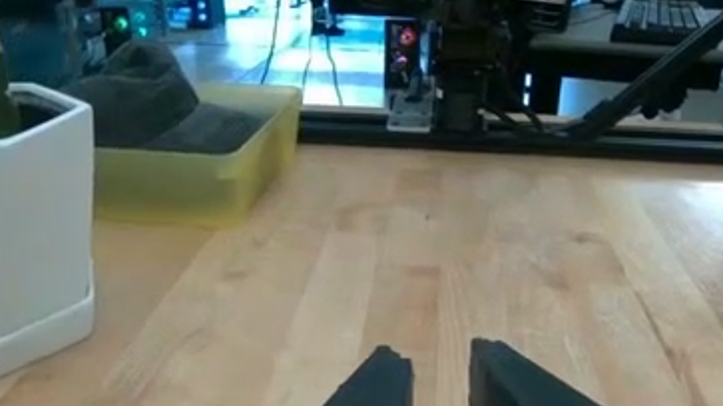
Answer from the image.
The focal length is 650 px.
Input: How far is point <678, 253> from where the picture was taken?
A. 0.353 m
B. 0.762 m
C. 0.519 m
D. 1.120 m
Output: C
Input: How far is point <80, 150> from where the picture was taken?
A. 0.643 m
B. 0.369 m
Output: B
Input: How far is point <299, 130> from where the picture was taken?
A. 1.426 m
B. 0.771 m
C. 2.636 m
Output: B
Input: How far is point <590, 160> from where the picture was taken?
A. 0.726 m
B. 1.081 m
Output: A
